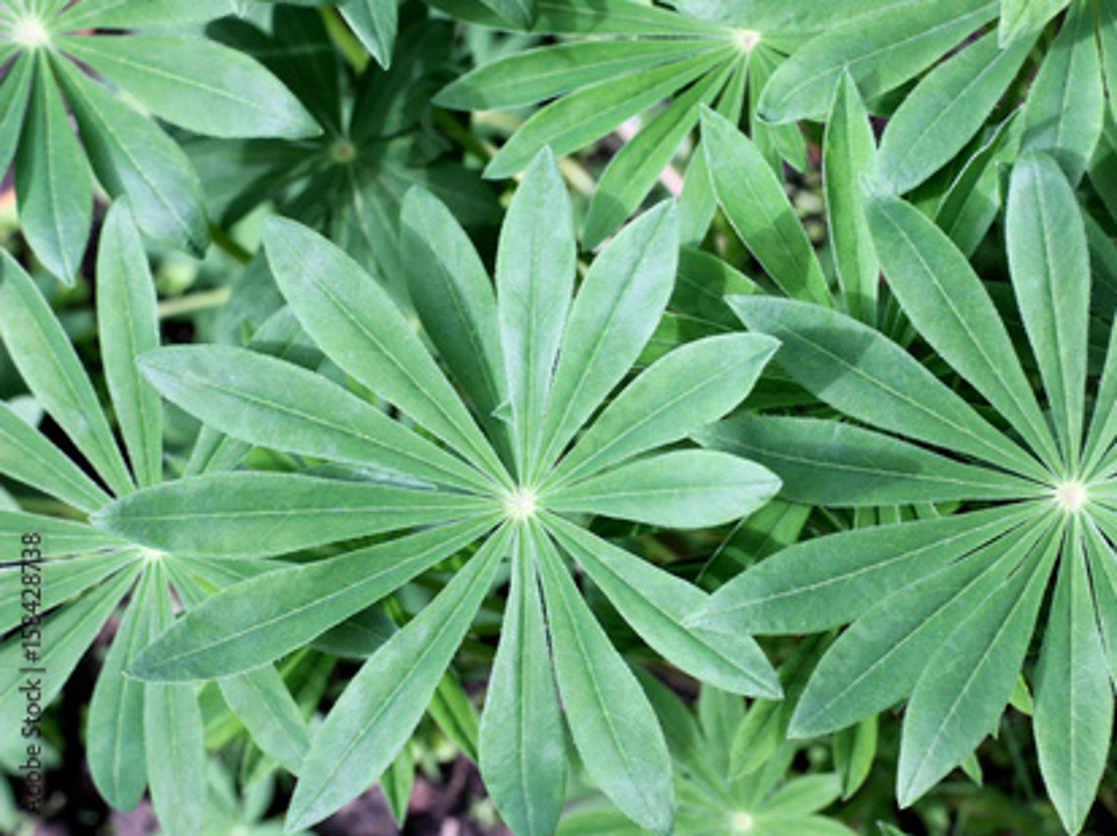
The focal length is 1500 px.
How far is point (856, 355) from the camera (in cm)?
30.9
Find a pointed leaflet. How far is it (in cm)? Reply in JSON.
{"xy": [271, 512], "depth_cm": 31.3}
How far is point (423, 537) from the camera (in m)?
0.327
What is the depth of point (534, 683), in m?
0.320
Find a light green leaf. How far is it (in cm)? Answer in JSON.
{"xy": [296, 412], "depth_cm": 31.7}
